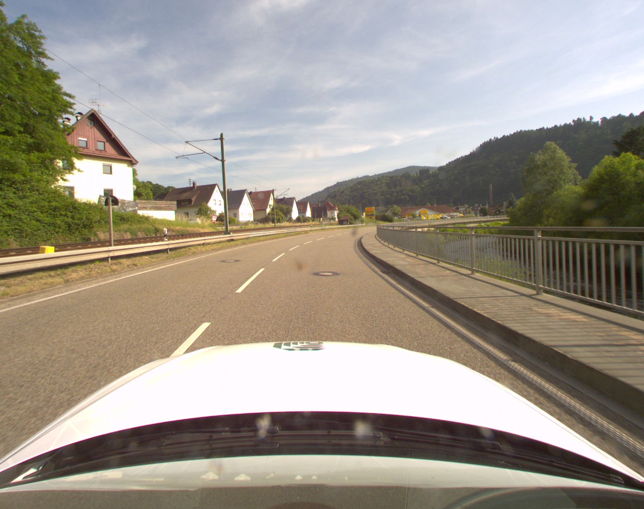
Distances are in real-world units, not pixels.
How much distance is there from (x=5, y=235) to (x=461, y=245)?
18.8 meters

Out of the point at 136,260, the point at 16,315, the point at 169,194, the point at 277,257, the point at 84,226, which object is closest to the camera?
the point at 16,315

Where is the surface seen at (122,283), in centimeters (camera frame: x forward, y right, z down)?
(746, -511, 73)

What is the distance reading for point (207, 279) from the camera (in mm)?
8371

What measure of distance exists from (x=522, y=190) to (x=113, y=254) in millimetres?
52512

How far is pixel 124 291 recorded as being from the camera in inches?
259

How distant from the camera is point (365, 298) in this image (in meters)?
6.55

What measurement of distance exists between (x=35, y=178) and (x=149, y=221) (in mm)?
7852

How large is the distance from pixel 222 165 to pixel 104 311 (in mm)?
19188

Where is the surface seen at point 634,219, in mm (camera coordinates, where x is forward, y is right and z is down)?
(26273, 24267, -2840)

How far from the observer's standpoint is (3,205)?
13231mm

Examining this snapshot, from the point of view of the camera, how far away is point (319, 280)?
8.48 m

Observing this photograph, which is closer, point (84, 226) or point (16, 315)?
point (16, 315)

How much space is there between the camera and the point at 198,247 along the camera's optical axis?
16210 mm

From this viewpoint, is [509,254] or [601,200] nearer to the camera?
[509,254]

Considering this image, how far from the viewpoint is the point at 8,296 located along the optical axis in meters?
5.51

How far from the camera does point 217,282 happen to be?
7.88m

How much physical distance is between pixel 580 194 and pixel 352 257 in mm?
35367

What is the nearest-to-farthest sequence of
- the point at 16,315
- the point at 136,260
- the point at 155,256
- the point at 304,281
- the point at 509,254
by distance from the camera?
the point at 16,315, the point at 509,254, the point at 304,281, the point at 136,260, the point at 155,256

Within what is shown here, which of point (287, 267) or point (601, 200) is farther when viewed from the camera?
point (601, 200)

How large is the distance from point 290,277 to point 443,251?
494cm

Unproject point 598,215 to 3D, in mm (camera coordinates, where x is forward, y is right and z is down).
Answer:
(31327, 25918, -3814)

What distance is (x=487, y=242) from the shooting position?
7.53 meters
